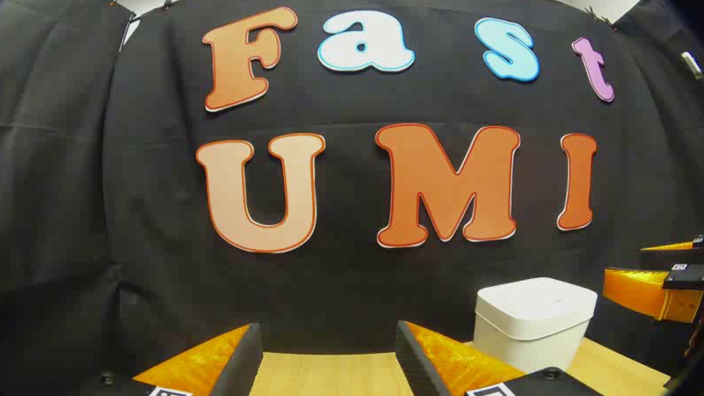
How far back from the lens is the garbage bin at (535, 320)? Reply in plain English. Approximately 0.323 m.
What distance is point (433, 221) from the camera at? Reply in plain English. Maybe 0.610 m.
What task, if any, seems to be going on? Unclear; the gripper is open and empty
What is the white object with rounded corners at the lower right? A small bin or container with a lid
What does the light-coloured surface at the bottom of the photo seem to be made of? Wood, or something that looks like it
